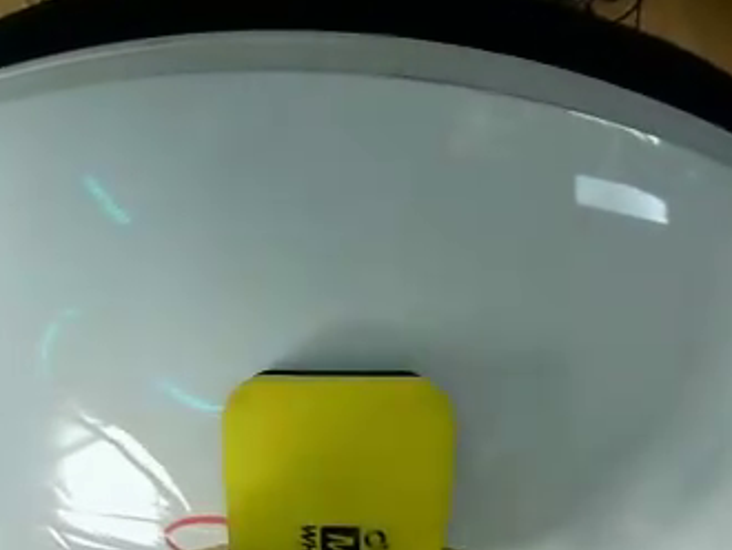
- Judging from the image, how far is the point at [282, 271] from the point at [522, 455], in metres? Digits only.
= 0.08
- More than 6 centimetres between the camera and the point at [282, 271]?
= Yes
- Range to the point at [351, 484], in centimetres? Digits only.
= 8
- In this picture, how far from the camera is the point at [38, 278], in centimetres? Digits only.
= 12
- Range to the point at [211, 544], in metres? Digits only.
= 0.11
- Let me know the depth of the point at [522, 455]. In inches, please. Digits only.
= 5
